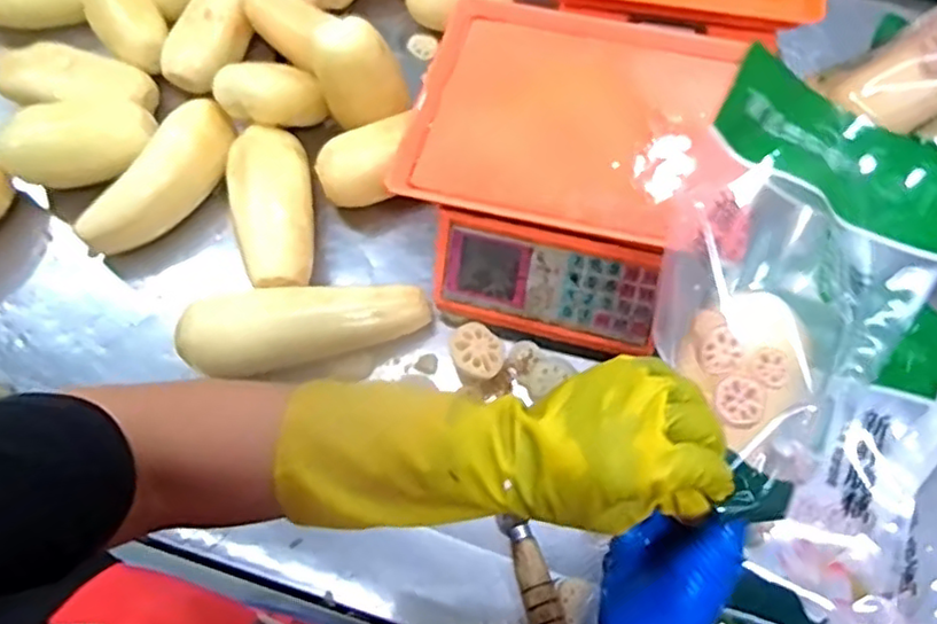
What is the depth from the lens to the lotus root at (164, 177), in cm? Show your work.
Edges: (221, 110), (95, 254)
True size parallel to the image plane ~ 18.3 cm
Apparent size = sqrt((221 - 95)**2 + (254 - 110)**2) = 191 px
Focal length ~ 700 px
Depth = focal length * true size / apparent size = 700 * 18.3 / 191 = 67.1 cm
